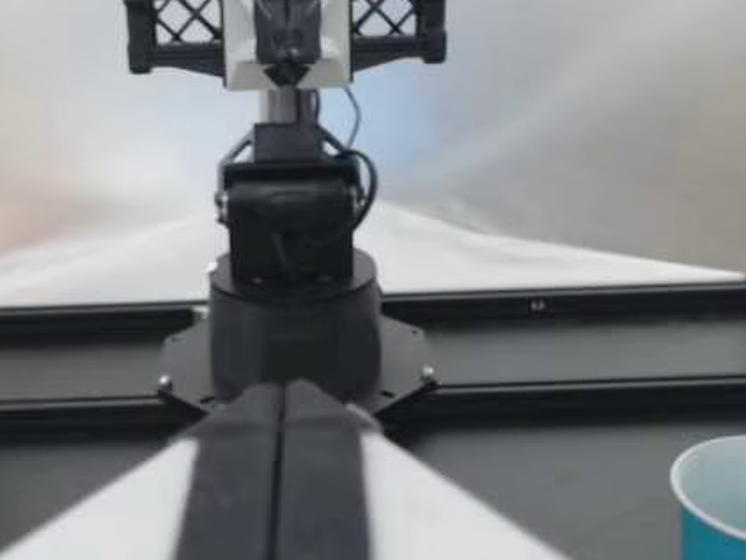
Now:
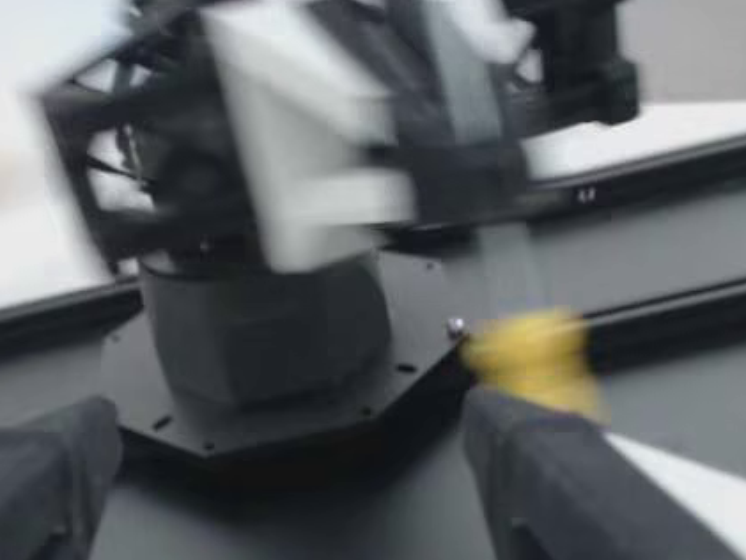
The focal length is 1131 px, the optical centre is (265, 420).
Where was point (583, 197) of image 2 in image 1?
[535, 306]
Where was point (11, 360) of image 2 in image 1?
[83, 344]
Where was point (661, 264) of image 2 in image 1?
[580, 363]
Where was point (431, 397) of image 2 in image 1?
[399, 420]
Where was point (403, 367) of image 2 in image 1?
[385, 393]
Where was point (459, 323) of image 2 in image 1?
[429, 371]
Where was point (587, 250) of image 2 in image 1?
[529, 344]
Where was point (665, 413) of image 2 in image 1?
[559, 456]
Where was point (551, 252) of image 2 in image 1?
[503, 341]
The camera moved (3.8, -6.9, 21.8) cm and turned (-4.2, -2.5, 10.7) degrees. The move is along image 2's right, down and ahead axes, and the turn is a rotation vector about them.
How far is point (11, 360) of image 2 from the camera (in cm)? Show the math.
In image 1: (83, 344)
Lens distortion: small
Without the rotation = (83, 344) rotated by (4.2, 2.5, -10.7) degrees = (113, 292)
Disparity in x = 113 - 11 = 102 px
Pixels from centre = 113 - 265 = -152 px
Depth = (focal length · move right - pixels from centre · move ahead) / disparity = (1131 · 3.8 - (-152) · 21.8) / 102 = (4297.8 - (-3313.6)) / 102 = 7611.4 / 102 = 74.6 cm
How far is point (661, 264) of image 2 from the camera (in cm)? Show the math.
In image 1: (580, 363)
Lens distortion: small
Without the rotation = (580, 363) rotated by (4.2, 2.5, -10.7) degrees = (612, 215)
Disparity in x = 612 - 661 = -49 px
Pixels from centre = 612 - 265 = 347 px
Depth = (focal length · move right - pixels from centre · move ahead) / disparity = (1131 · 3.8 - 347 · 21.8) / (-49) = (4297.8 - 7564.6) / (-49) = -3266.8 / (-49) = 66.7 cm
